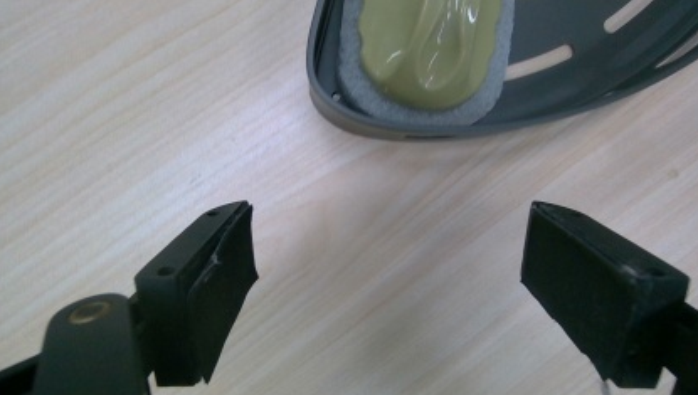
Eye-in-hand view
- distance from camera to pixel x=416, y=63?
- roughly 0.149 m
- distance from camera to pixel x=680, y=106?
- roughly 0.202 m
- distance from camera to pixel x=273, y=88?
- roughly 0.186 m
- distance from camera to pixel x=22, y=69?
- roughly 0.178 m
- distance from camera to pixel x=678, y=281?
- roughly 0.061 m
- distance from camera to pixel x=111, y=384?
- roughly 0.048 m
